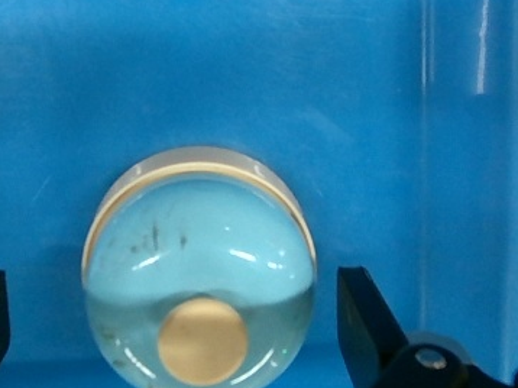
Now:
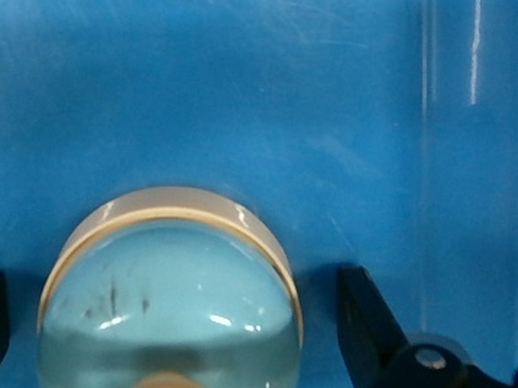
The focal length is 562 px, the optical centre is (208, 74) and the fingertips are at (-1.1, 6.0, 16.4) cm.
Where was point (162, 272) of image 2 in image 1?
[196, 214]
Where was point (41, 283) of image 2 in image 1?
[82, 234]
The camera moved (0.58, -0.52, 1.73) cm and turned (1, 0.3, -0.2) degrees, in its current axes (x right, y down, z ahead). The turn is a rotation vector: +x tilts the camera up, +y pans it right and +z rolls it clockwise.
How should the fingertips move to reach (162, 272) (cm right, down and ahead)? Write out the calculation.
Same point in image 1: (196, 214)
Lens distortion: small
With the camera's turn undone = (196, 214) rotated by (-1, -0.3, 0.2) degrees = (192, 224)
Shift in y = 224 - 272 = -48 px
Pixels from centre = 224 - 74 = 150 px
Depth = (focal length × move down - pixels from centre × move ahead) / shift = (562 × (-0.52) - 150 × 1.73) / (-48) = (-292.24 - 259.5) / (-48) = -551.74 / (-48) = 11.5 cm
Right of the camera = (x - centre x) × depth / focal length = (162 - 208) × 11.5 / 562 = -0.9 cm
Down from the camera = (y - centre y) × depth / focal length = (272 - 74) × 11.5 / 562 = 4.1 cm
Offset = (right, down, depth) - fingertips = (-0.9, 4.1, 11.5) - (-1.1, 6.0, 16.4) = (0.2, -1.9, -4.9) cm
Would closing now pinch that exact spot? no
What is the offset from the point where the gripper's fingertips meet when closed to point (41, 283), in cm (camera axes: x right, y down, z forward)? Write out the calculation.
Same point in image 1: (82, 234)
Lens distortion: small
With the camera's turn undone = (82, 234) rotated by (-1, -0.3, 0.2) degrees = (78, 244)
Shift in y = 244 - 283 = -39 px
Pixels from centre = 244 - 74 = 170 px
Depth = (focal length × move down - pixels from centre × move ahead) / shift = (562 × (-0.52) - 170 × 1.73) / (-39) = (-292.24 - 294.1) / (-39) = -586.34 / (-39) = 15.0 cm
Right of the camera = (x - centre x) × depth / focal length = (41 - 208) × 15.0 / 562 = -4.5 cm
Down from the camera = (y - centre y) × depth / focal length = (283 - 74) × 15.0 / 562 = 5.6 cm
Offset = (right, down, depth) - fingertips = (-4.5, 5.6, 15.0) - (-1.1, 6.0, 16.4) = (-3.4, -0.4, -1.4) cm
Would closing now pinch that exact spot? maybe
